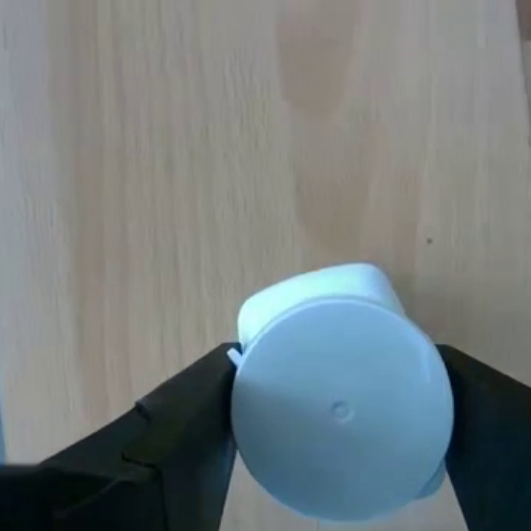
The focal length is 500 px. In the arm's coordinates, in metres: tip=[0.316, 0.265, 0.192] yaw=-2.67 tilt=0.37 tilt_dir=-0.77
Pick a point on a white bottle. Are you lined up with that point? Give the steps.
White bottle: at (338, 405)
Going straight down, the gripper lands at: (344, 369)
Error right in the image ≈ 0.000 m
Error up in the image ≈ -0.002 m
Image right, in the arm's axes = (cos(yaw), sin(yaw)) = (cos(-2.67), sin(-2.67)) = (-0.891, -0.454)
Image up, in the arm's axes = (-sin(yaw), cos(yaw)) = (0.454, -0.891)
Move = error right * image right + error up * image up = 0.000 * (-0.891, -0.454) + (-0.002) * (0.454, -0.891) = (-0.001, 0.002) m
New position = tip + move = (0.316, 0.265) + (-0.001, 0.002) = (0.315, 0.267) m
Distance to move = sqrt((-0.001)^2 + 0.002^2) = 0.002 m
Lined up (within 0.02 m)? 0.002 < 0.02, so yes
